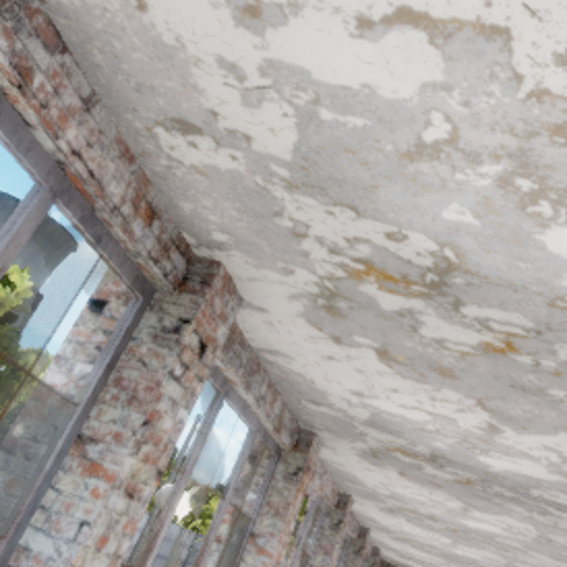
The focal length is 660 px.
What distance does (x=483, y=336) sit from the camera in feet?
13.0

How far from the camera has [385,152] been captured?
104 inches

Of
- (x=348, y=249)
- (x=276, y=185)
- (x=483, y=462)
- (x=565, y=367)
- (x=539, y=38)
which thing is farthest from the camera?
(x=483, y=462)

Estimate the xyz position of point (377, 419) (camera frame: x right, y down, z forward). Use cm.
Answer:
(98, 128, 679)

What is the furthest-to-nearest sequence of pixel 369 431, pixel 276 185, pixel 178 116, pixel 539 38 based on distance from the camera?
1. pixel 369 431
2. pixel 276 185
3. pixel 178 116
4. pixel 539 38

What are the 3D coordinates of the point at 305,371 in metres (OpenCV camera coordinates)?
(0.25, 0.73, 6.16)

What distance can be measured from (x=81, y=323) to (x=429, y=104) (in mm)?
2915

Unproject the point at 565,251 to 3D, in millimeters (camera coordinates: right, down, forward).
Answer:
(1253, -140, 2781)

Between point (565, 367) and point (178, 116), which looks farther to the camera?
point (565, 367)

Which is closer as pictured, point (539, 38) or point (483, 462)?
point (539, 38)

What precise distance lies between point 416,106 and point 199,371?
9.20ft

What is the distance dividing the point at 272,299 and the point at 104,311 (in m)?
1.06

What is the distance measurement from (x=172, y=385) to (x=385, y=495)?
25.0ft

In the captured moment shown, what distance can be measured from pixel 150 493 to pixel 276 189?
86.7 inches

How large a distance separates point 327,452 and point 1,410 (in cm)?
3431

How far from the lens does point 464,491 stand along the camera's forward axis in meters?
8.56

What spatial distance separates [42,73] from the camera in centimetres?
279

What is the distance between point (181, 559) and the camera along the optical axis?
5041 cm

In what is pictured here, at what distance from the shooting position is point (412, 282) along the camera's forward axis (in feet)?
12.0

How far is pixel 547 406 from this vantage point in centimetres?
468

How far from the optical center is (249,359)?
6.10 m

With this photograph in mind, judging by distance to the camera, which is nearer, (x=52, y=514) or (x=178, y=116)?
(x=178, y=116)

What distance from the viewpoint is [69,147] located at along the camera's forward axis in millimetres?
3094
